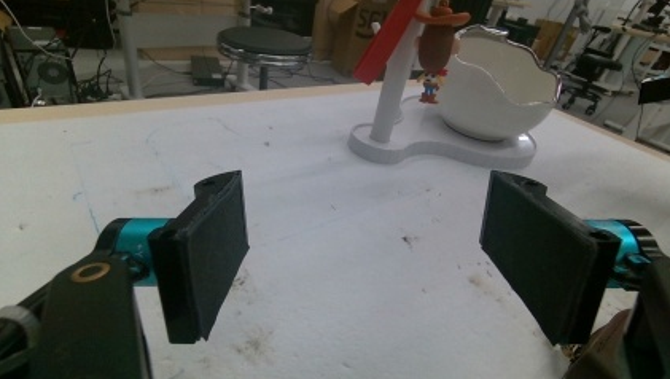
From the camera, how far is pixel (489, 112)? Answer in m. 0.342 m.
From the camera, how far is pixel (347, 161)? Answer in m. 0.321 m.
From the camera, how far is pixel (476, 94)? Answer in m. 0.337 m.
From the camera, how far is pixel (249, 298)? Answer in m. 0.183 m.
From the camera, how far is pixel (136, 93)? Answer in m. 1.598 m.
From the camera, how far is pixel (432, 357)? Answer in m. 0.174 m.
